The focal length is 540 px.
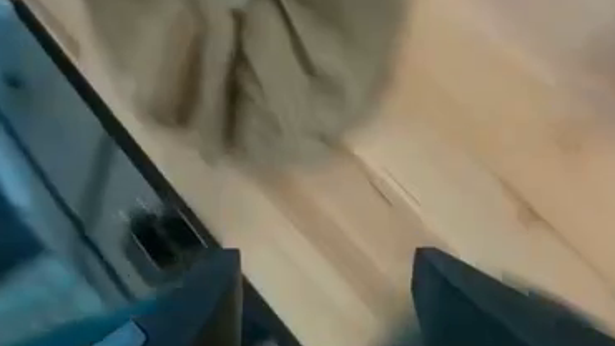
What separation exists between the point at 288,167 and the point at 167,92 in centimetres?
8.6

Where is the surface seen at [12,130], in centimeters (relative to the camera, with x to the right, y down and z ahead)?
(-153.4, -22.0, 275.0)

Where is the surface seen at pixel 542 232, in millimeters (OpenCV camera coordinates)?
(105, 27, 245)

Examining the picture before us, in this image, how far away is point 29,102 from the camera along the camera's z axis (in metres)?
2.557

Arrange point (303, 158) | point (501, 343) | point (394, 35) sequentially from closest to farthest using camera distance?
point (501, 343) < point (394, 35) < point (303, 158)

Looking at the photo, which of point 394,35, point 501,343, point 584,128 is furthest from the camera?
point 394,35

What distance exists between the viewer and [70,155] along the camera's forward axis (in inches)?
95.29

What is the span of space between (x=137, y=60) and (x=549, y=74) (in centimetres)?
23.2

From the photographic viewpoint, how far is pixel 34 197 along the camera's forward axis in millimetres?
2733

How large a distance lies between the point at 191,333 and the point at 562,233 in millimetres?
212

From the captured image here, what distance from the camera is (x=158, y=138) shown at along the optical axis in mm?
415

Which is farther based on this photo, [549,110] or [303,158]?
[303,158]

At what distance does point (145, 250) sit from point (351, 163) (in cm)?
16.4

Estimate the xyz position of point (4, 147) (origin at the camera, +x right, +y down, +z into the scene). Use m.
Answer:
(-1.615, -0.137, 2.811)

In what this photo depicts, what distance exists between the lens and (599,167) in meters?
0.224

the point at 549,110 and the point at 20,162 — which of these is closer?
the point at 549,110

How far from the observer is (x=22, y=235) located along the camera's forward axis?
2.525 meters

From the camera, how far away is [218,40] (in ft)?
1.060

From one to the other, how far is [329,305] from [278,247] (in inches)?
2.01

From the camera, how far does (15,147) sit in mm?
2750

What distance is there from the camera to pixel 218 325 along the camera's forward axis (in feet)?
0.264

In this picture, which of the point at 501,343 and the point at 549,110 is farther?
the point at 549,110

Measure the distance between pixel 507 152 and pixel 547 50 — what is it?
0.046 m
